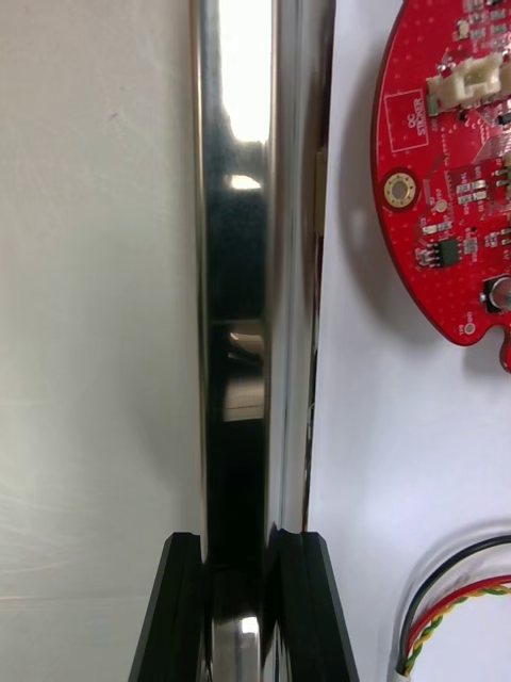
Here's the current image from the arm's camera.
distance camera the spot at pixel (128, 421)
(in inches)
Relative to the camera, the spot at pixel (128, 421) sits at a depth of 4.3 inches.

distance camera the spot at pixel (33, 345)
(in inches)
Relative to the camera, the spot at pixel (33, 345) sits at a depth of 4.1 inches.

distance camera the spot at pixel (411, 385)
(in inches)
Relative to the camera, the spot at pixel (411, 385) sits at a depth of 4.3 inches.

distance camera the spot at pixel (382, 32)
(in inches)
Relative to the camera, the spot at pixel (382, 32) sits at a depth of 3.5 inches.

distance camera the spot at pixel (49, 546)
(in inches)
Relative to the camera, the spot at pixel (49, 546) sits at a depth of 4.7 inches.

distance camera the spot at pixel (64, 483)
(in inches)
Relative to the camera, the spot at pixel (64, 483) sits at a depth of 4.5 inches.

